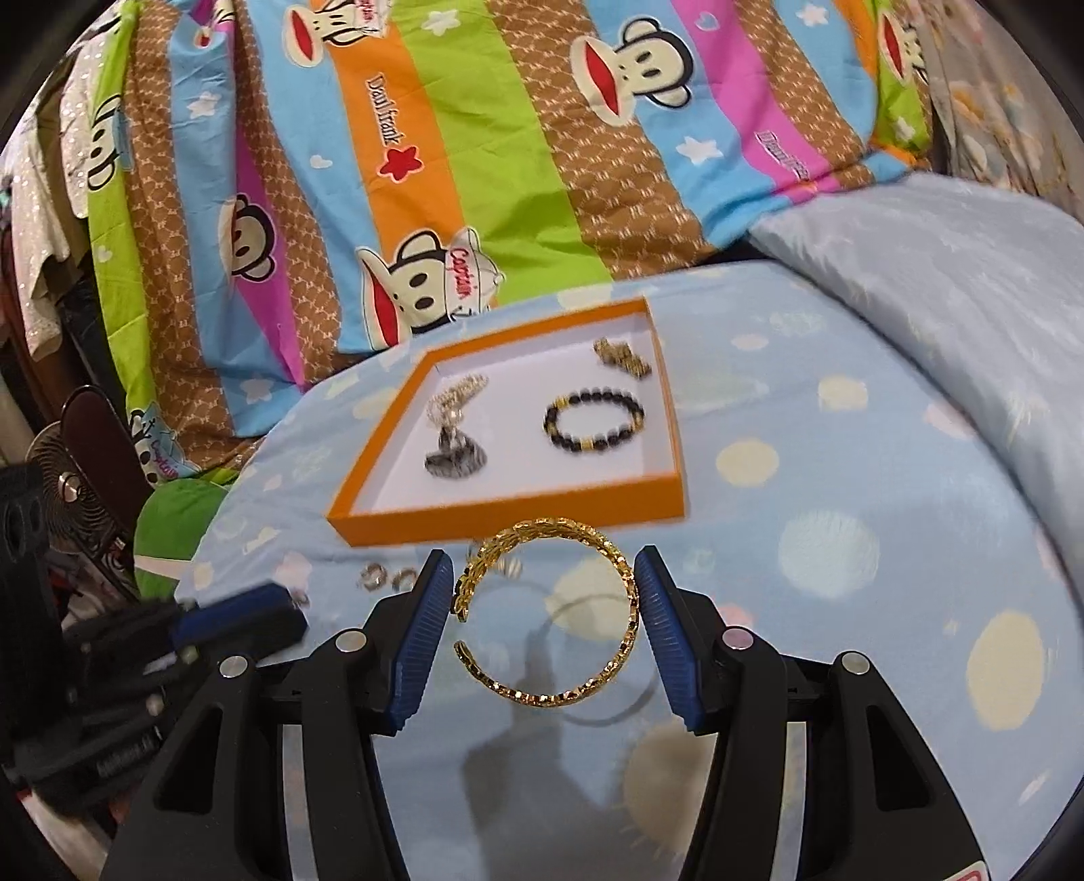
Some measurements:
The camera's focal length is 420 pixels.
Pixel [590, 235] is four centimetres above the bed.
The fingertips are six centimetres off the bed.
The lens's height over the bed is seventeen centimetres.
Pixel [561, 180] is twelve centimetres above the bed.
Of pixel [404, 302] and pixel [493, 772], pixel [493, 772] is lower.
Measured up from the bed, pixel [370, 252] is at twelve centimetres.
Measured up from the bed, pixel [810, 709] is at seven centimetres.
